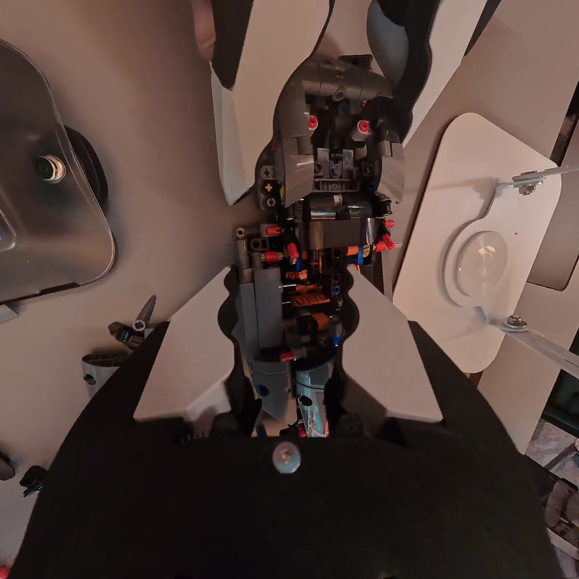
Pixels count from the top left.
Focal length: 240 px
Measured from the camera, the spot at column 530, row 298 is 28.0 centimeters away.
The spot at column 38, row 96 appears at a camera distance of 10.9 centimeters.
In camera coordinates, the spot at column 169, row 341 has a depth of 8.1 centimeters.
